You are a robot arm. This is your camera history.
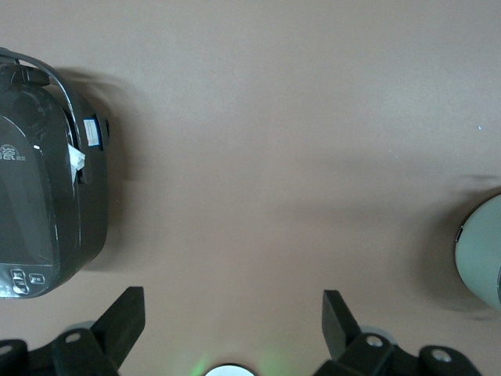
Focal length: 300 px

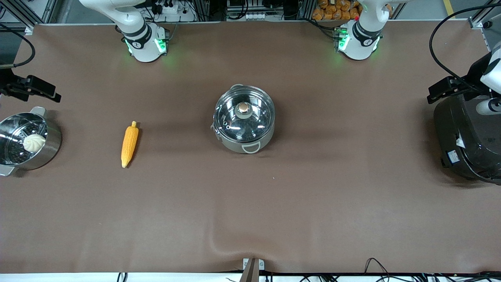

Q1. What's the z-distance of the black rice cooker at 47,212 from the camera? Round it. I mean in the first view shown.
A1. ~18 inches

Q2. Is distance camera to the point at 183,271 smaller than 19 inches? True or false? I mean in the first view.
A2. false

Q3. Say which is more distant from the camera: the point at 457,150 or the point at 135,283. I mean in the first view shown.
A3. the point at 135,283

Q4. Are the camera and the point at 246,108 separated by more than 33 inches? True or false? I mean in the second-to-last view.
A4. false

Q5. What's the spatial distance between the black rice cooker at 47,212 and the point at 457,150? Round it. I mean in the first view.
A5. ~29 inches

